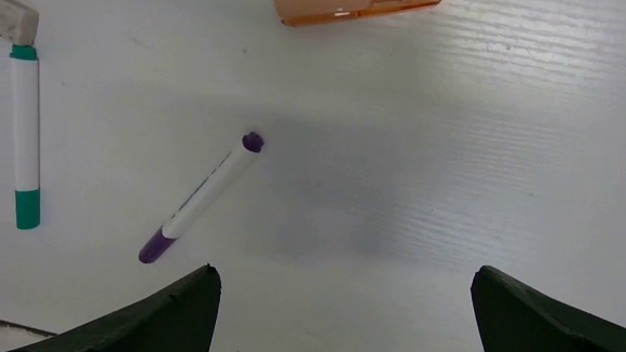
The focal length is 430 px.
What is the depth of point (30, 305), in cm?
32.5
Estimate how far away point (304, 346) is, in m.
0.303
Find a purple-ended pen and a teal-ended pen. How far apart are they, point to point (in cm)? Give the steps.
Purple-ended pen: at (201, 198), depth ≈ 26.5 cm
Teal-ended pen: at (25, 132), depth ≈ 26.6 cm
Gap in the image plane ≈ 12.1 cm
Depth gap = 26.6 - 26.5 = 0.1 cm
Straight-line distance = √(gap in the image plane² + depth gap²) = √(12.1² + 0.1²) = 12.1 cm
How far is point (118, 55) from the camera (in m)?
0.243
